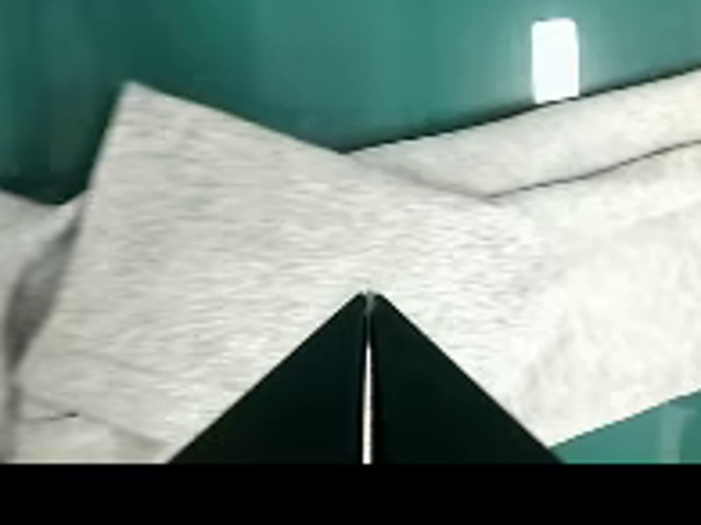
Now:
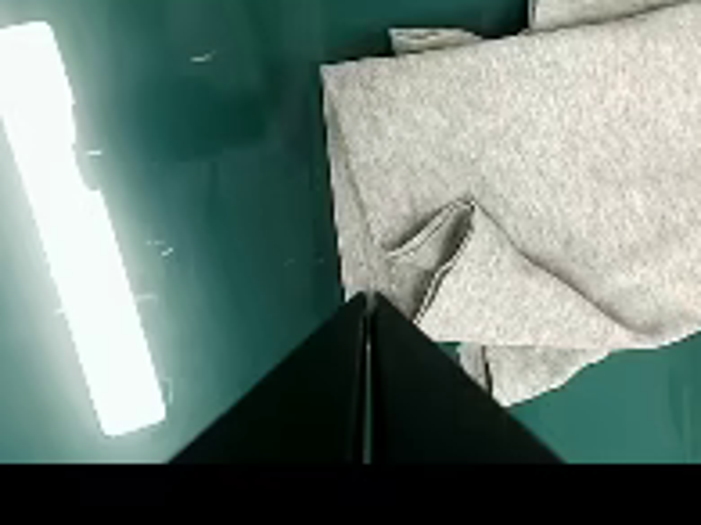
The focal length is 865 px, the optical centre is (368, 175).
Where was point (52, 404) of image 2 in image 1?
out of view
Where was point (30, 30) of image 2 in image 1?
out of view
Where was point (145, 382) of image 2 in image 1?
out of view
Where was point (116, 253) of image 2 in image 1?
out of view
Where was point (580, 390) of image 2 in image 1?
out of view
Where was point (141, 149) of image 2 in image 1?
out of view
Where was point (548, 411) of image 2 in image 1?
out of view
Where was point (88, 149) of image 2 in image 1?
out of view
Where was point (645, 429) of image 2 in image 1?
out of view
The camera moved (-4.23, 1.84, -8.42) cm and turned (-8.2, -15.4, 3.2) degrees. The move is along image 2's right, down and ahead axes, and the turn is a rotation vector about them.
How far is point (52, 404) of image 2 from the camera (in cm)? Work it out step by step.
Same point in image 1: out of view, so can't triangulate
Depth by eye: about 36.5 cm
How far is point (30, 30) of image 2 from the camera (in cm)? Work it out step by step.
Same point in image 1: out of view, so can't triangulate
Depth by eye: about 33.2 cm
